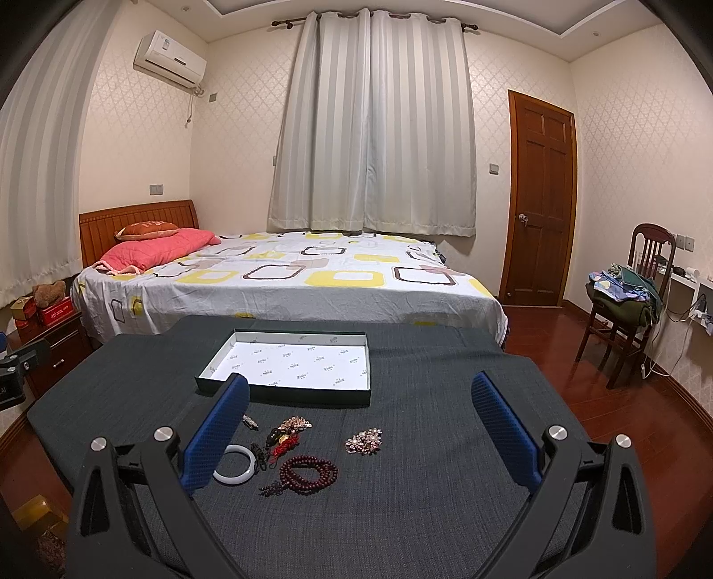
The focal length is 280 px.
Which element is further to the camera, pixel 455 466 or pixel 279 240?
pixel 279 240

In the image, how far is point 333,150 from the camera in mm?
1896

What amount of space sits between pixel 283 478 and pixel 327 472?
0.058 meters

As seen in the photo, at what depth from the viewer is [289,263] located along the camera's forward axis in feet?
3.818

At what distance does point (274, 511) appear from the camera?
0.242 m

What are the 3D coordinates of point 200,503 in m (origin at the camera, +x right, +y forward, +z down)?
(-0.202, 0.227, 0.257)

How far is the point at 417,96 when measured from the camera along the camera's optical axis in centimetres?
169.9

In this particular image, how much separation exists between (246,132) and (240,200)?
0.630 metres

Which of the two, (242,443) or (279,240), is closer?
(242,443)

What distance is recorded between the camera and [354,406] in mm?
439

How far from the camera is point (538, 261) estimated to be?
216.6 centimetres

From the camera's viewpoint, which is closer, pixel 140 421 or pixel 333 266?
pixel 140 421

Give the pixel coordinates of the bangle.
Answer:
(235, 464)

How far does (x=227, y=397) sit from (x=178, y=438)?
2.9 centimetres

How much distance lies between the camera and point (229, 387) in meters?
0.095

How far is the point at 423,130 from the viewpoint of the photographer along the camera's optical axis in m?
1.799

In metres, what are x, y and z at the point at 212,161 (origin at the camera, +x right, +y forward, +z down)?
(-1.359, 2.011, -1.281)

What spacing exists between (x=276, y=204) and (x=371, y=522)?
224.2 centimetres

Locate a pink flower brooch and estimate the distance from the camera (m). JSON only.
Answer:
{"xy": [364, 441], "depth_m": 0.361}
